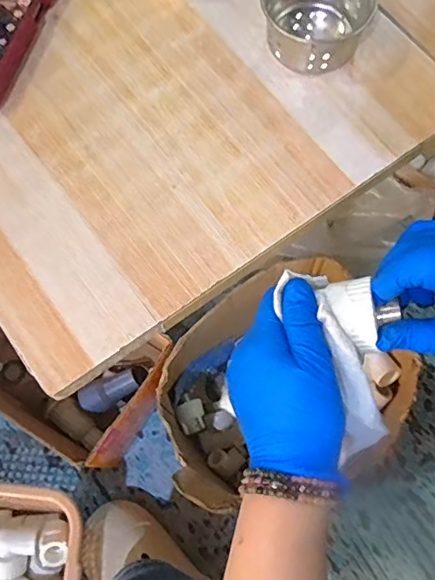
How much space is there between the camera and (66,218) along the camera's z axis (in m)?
0.35

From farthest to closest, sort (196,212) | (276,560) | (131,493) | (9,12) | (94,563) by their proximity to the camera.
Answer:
(131,493) → (94,563) → (9,12) → (196,212) → (276,560)

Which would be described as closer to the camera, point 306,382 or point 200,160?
point 306,382

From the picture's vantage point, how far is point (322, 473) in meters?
0.27

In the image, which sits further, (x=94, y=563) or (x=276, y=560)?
(x=94, y=563)

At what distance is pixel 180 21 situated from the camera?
1.326 feet

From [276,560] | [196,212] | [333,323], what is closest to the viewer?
[276,560]

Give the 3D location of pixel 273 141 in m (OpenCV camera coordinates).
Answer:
(0.039, -0.100, 0.365)

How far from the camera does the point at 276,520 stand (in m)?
0.27

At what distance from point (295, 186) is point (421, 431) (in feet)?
1.74

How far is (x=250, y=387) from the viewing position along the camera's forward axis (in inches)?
12.01

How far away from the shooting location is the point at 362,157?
357mm

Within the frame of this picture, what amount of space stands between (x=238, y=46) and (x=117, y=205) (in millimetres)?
152

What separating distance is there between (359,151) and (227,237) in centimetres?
10.9

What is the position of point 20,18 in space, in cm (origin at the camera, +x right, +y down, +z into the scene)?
(-14.1, -19.3, 39.4)

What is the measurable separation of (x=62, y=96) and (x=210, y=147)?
0.377ft

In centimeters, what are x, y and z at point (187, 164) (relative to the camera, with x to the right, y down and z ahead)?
(-2.0, -8.4, 36.0)

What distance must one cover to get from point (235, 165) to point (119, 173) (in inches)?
3.07

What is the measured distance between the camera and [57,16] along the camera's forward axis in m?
0.41

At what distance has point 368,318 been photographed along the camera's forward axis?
292mm

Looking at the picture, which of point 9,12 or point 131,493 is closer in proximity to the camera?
point 9,12

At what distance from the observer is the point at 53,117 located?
37.8 cm

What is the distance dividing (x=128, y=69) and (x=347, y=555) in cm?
64.7
